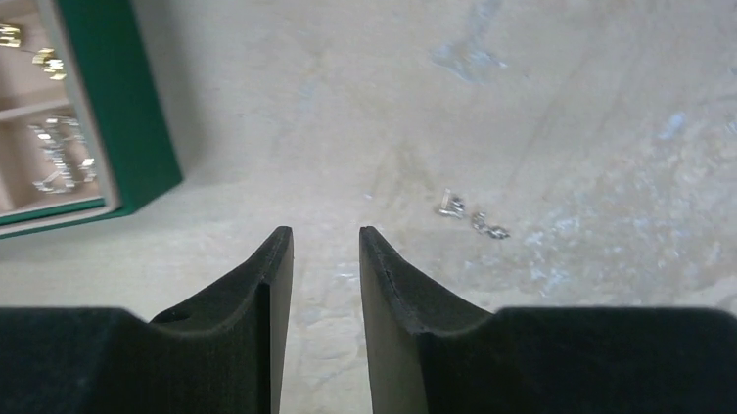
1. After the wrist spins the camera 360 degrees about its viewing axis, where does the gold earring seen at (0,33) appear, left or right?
left
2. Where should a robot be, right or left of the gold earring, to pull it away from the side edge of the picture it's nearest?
right
